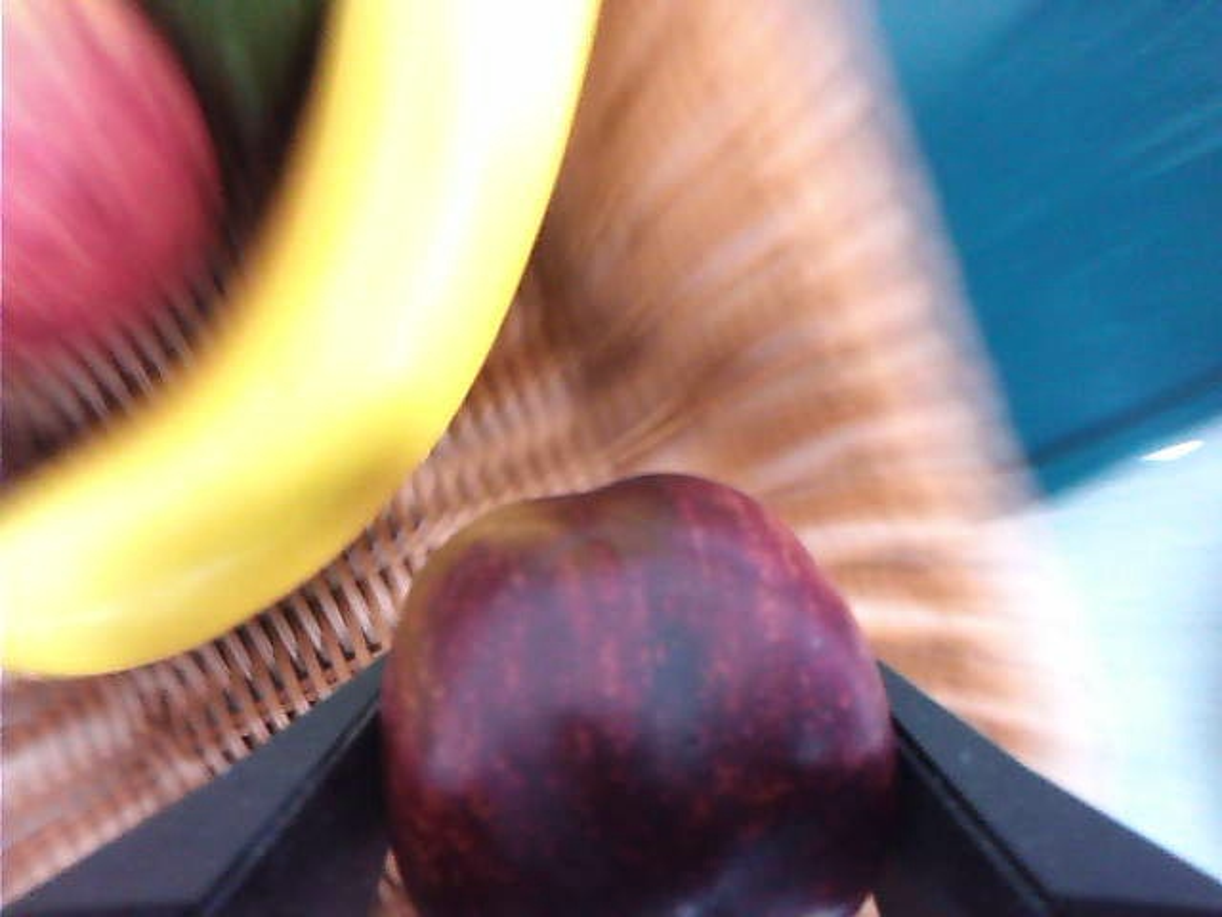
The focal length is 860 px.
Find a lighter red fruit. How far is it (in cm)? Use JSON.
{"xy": [84, 182], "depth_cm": 13.8}
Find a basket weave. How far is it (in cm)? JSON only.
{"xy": [764, 342], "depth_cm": 17.4}
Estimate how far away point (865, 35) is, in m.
0.22
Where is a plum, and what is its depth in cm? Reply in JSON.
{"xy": [642, 707], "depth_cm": 8.3}
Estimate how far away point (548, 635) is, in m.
0.09
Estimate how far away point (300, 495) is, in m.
0.16
